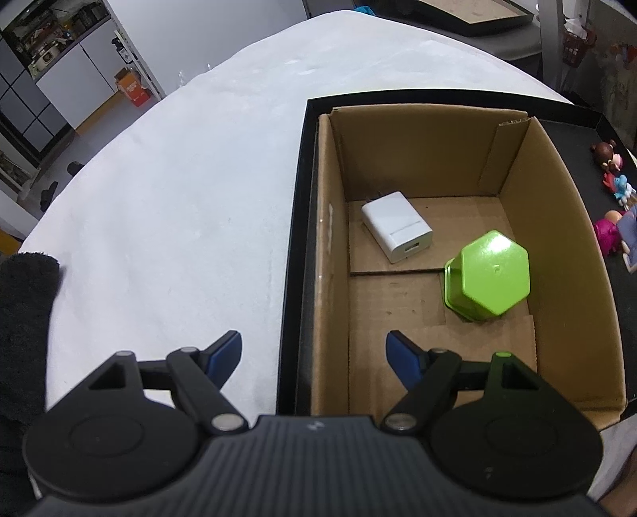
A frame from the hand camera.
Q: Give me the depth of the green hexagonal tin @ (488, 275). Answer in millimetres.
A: 148 millimetres
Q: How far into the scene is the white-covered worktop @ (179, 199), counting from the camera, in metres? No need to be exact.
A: 0.32 metres
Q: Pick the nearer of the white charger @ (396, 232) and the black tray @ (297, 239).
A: The white charger
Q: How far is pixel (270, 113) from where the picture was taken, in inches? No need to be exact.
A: 14 inches
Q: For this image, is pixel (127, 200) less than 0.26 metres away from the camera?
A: No
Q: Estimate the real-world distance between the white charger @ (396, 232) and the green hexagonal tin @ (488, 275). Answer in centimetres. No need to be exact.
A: 7 centimetres
